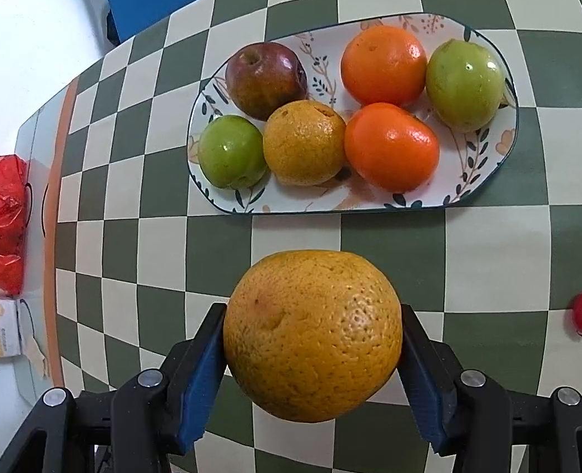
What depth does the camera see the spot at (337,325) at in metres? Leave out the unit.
0.083
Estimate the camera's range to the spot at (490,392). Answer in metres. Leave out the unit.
0.065
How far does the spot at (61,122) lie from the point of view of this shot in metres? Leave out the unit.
0.510
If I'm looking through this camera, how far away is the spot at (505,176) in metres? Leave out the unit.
0.211
